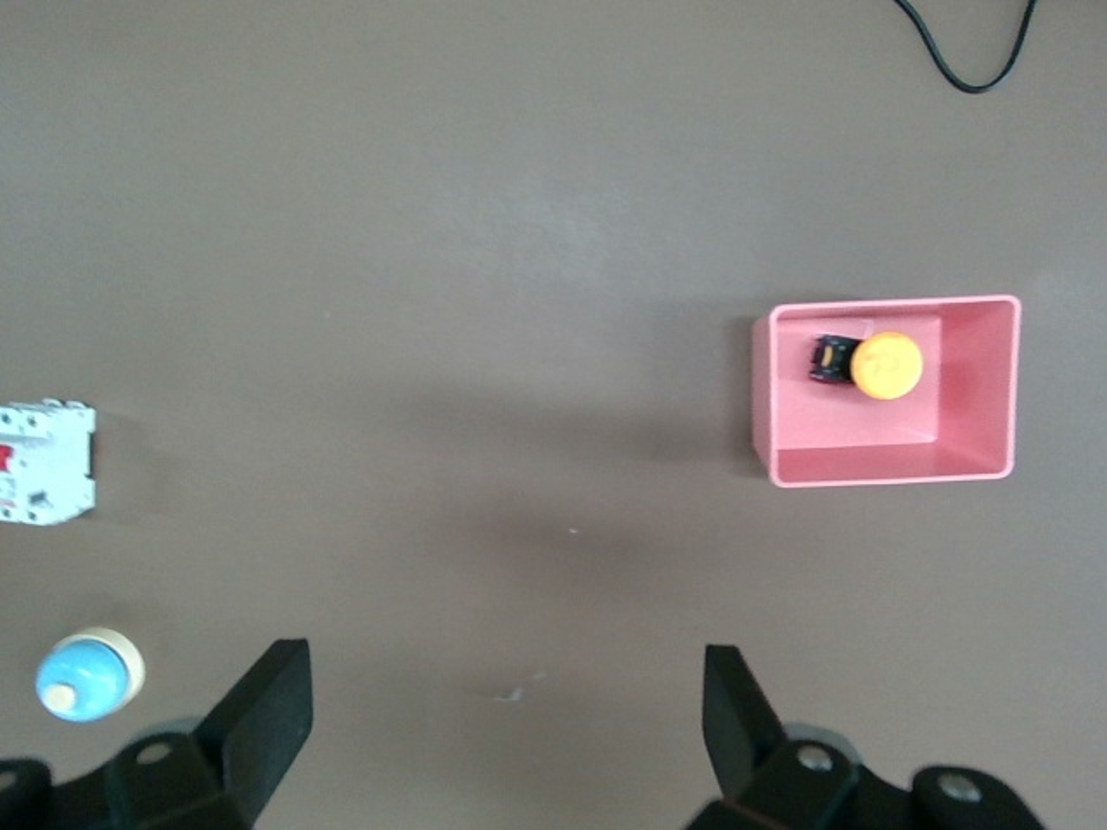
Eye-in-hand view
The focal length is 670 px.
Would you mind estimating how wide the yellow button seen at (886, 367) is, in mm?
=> 40 mm
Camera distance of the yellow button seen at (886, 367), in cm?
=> 38.1 cm
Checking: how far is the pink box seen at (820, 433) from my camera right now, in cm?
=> 46.8 cm
